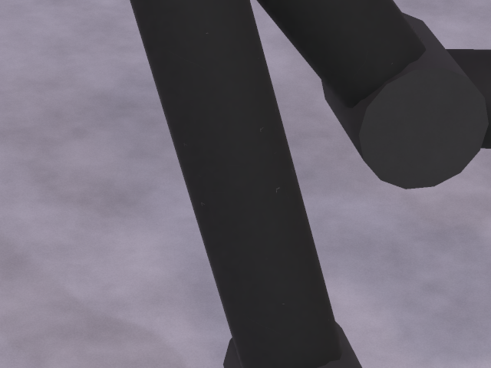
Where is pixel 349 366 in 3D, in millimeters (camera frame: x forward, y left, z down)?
(715, -40, 71)

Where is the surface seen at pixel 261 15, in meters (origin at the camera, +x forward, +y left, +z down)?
(1.354, -0.012, -0.124)

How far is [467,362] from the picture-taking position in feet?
3.12

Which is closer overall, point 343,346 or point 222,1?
point 222,1

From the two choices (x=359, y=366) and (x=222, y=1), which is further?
(x=359, y=366)

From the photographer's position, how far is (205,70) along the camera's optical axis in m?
0.64

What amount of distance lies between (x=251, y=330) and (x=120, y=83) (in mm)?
565

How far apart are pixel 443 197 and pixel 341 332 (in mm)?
373

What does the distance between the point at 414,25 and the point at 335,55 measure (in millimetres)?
65

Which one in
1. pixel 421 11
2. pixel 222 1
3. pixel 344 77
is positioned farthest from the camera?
pixel 421 11

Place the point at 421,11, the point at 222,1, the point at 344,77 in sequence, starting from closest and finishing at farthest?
the point at 222,1 < the point at 344,77 < the point at 421,11

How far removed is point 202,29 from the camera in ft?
2.06

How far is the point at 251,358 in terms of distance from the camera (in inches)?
27.80

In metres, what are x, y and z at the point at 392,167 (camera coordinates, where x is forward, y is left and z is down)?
(0.715, -0.057, -0.006)

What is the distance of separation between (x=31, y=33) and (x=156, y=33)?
0.69 meters

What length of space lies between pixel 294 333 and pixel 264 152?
78 millimetres

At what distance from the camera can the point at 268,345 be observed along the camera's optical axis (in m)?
0.70

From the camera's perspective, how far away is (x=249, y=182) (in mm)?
659

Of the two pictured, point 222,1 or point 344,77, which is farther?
point 344,77

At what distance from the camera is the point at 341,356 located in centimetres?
71.9

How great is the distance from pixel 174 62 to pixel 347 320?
37.5 centimetres

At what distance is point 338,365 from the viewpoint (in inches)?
27.99

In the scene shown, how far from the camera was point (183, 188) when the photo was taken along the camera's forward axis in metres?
1.11
